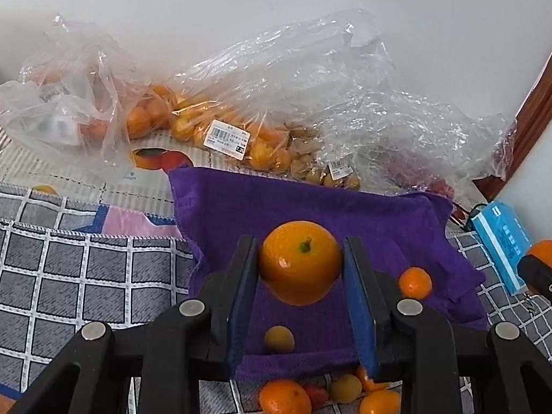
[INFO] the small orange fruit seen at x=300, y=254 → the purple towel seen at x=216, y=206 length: 24.7 cm
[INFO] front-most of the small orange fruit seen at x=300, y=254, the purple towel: the small orange fruit
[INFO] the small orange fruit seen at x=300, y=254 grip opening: 2.6 cm
